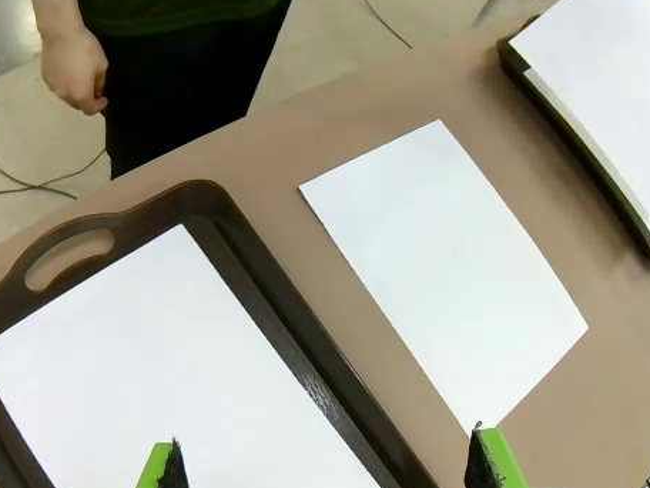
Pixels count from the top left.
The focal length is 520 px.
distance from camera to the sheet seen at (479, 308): 0.497 meters
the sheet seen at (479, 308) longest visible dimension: 0.294 meters
